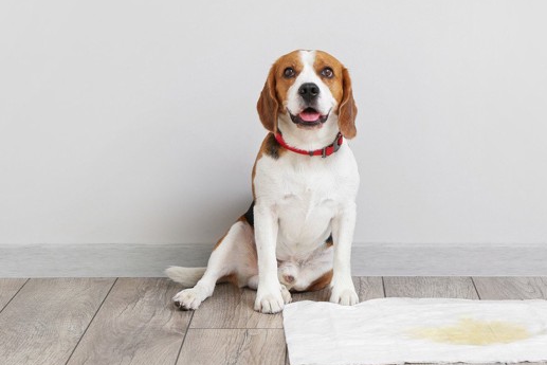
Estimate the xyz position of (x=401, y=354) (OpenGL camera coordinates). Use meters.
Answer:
(0.35, -0.47, -2.51)

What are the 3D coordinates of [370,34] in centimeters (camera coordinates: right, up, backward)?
(34, 52, -317)

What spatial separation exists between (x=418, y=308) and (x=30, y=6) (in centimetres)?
169

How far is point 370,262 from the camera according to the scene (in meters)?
3.31

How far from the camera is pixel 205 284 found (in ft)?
9.95

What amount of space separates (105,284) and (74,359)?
2.40 feet

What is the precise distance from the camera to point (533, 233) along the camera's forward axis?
3285 millimetres

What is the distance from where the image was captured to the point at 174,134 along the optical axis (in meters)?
3.28

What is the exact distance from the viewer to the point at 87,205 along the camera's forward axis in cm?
333

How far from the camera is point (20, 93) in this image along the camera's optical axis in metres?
3.26

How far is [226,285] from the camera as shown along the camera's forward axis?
321cm

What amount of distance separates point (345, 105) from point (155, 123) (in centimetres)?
75

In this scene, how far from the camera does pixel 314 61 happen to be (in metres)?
2.83

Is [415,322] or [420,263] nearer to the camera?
[415,322]

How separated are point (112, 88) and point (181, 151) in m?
0.33

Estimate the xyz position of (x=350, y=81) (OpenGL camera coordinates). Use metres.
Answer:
(0.25, 0.32, -2.93)

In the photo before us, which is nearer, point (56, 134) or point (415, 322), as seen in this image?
point (415, 322)

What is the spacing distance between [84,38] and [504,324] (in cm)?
172

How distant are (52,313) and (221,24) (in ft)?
3.73

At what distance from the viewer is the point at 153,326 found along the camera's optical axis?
110 inches
